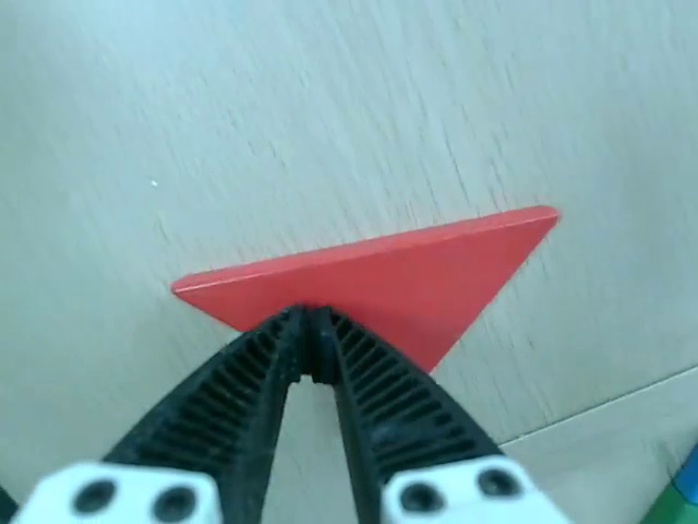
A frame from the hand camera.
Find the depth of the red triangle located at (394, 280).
5.0 in or so.
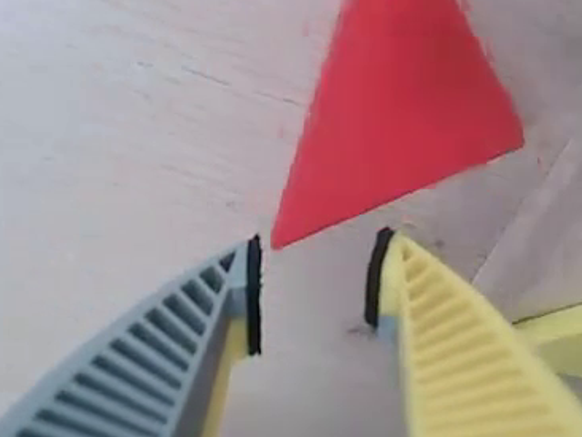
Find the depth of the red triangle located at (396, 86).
6.2 in or so.
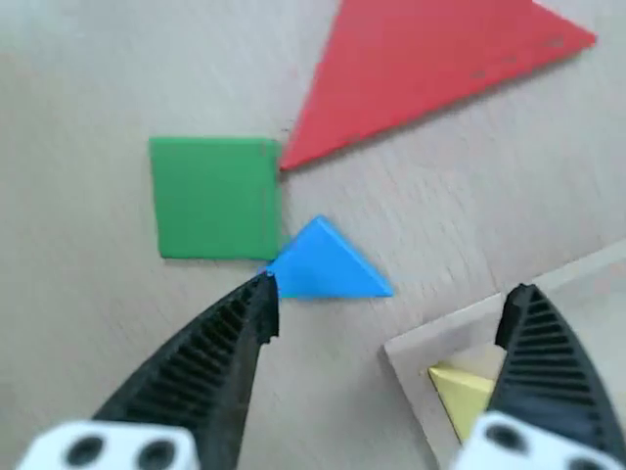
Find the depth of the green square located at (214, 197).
5.3 in or so.
